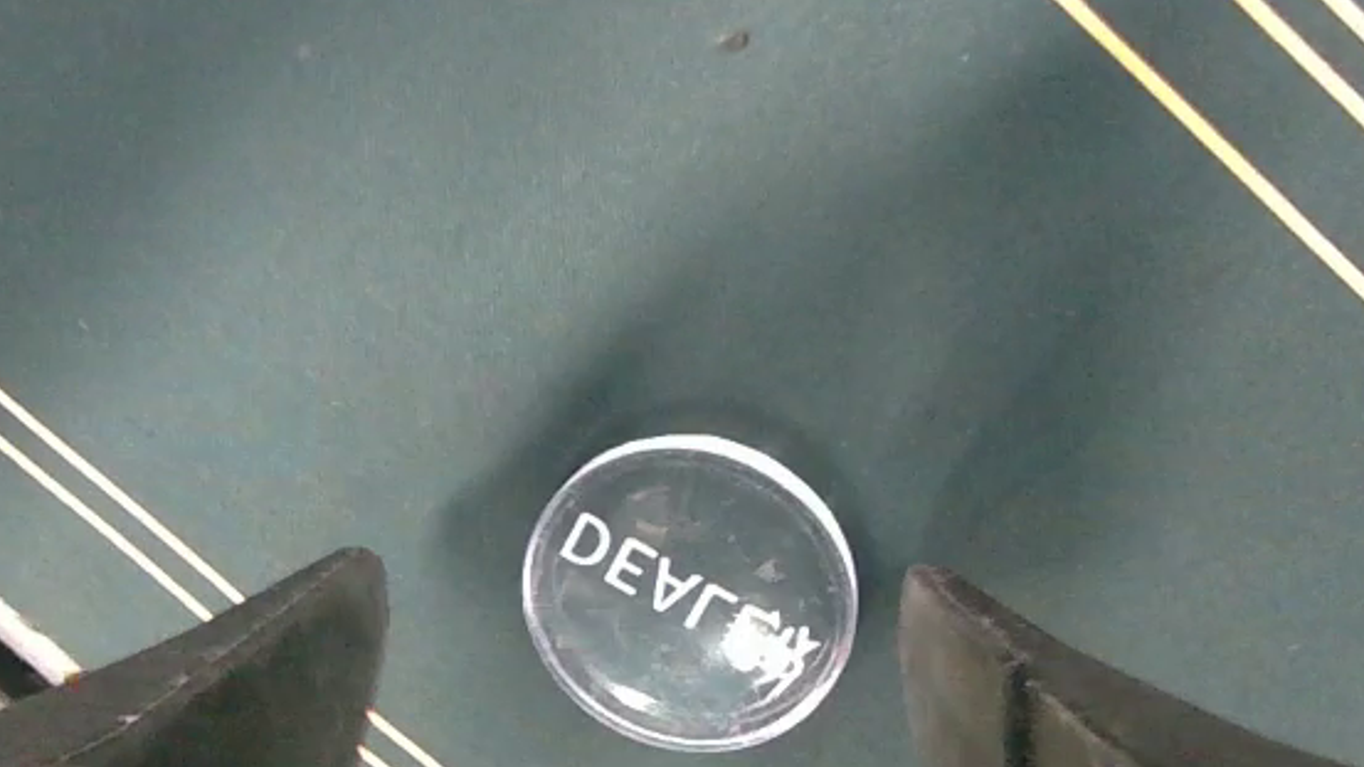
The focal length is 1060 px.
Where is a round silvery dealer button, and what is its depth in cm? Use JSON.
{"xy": [686, 561], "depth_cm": 15.9}
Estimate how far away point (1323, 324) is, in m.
0.13
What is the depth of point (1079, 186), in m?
0.13
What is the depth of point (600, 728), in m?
0.17
